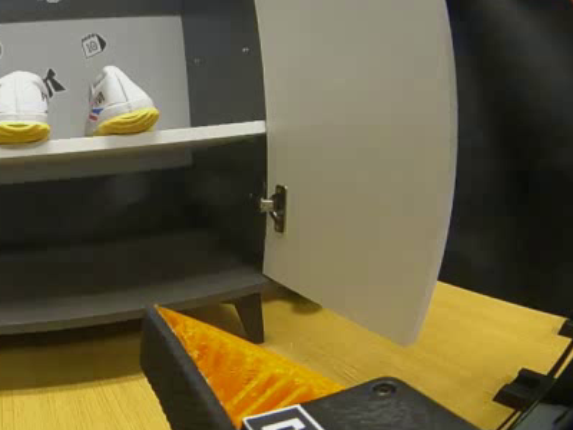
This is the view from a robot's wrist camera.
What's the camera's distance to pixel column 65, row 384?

Close to 0.465 meters.

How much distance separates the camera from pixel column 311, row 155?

I'd say 0.449 meters.

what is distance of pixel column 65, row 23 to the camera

I'd estimate 0.558 meters.

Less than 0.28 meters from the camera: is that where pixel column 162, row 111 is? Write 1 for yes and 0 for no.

0

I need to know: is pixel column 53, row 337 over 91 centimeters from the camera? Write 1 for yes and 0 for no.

0

